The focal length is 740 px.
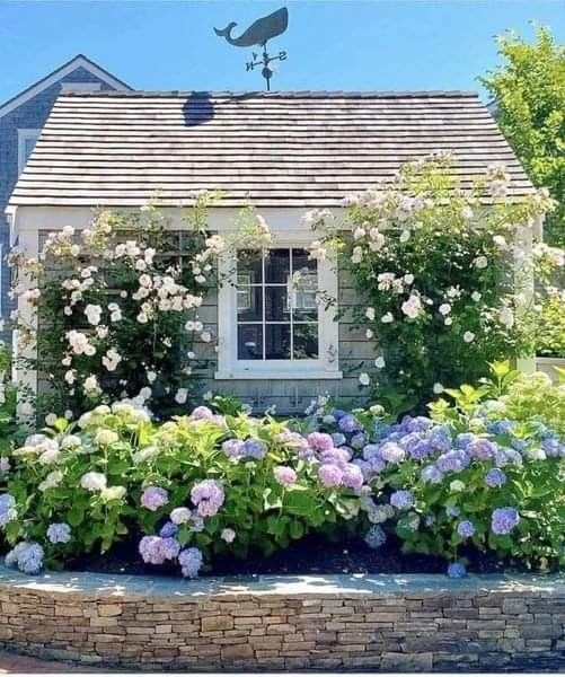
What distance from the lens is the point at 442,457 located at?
4875 mm

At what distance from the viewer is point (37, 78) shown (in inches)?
690

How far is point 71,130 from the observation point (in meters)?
8.99

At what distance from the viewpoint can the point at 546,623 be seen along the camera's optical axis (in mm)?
4484

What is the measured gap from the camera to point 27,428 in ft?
24.0

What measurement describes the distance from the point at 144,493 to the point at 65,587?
74cm

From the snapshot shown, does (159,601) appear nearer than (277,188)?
Yes

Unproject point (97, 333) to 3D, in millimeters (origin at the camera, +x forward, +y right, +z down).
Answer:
(7031, -1763, -48)

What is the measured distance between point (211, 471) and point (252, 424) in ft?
1.82

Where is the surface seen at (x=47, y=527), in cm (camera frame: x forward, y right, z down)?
(510, -162, 131)

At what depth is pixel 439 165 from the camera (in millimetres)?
7578

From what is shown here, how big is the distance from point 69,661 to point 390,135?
693 cm

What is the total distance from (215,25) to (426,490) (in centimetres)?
966

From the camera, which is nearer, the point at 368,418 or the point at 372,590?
the point at 372,590

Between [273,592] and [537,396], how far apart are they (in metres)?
2.53

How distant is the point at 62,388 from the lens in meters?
7.38

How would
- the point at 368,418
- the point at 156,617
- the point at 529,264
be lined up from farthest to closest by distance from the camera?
the point at 529,264 → the point at 368,418 → the point at 156,617

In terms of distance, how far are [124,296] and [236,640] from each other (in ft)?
12.5

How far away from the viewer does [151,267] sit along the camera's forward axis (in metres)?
7.33

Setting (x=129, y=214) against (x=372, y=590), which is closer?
(x=372, y=590)

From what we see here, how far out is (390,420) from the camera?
6.26 m

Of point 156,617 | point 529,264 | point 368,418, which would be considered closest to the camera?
point 156,617

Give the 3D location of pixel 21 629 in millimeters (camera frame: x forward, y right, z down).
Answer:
(4590, -1621, 1807)
